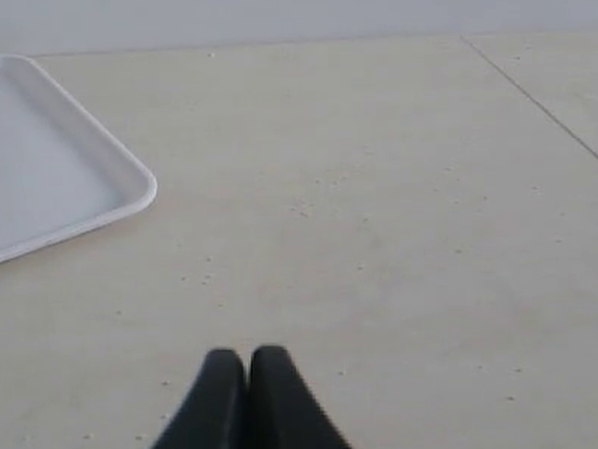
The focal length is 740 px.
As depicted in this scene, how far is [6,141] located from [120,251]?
15.5cm

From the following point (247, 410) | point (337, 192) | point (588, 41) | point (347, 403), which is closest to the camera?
point (247, 410)

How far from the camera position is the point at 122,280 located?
409mm

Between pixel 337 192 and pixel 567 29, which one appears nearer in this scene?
pixel 337 192

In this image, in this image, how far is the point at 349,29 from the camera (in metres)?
0.706

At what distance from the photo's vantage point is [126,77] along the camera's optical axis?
618 mm

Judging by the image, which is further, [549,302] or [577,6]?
[577,6]

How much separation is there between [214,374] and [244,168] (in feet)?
1.355

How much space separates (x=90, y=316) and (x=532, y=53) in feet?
1.662

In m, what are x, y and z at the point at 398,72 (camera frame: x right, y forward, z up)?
(0.088, 0.658, 0.134)

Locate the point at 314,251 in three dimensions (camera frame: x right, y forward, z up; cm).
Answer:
(0.9, 44.2, -1.6)

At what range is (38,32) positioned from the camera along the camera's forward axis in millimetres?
629

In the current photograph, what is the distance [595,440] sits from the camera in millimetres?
346

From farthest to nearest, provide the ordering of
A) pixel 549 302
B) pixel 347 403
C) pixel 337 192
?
pixel 337 192 > pixel 549 302 > pixel 347 403

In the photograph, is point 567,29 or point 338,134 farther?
point 567,29

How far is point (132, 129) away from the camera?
1.790ft

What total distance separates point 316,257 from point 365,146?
14.1 cm

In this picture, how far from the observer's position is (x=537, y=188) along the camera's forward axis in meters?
0.515

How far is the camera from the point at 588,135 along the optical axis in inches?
22.92

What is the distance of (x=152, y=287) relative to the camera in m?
0.407

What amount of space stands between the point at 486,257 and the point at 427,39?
1.111ft

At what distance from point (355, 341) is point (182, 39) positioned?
1.277 ft

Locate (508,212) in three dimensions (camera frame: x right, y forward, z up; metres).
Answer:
(0.135, 0.490, 0.008)
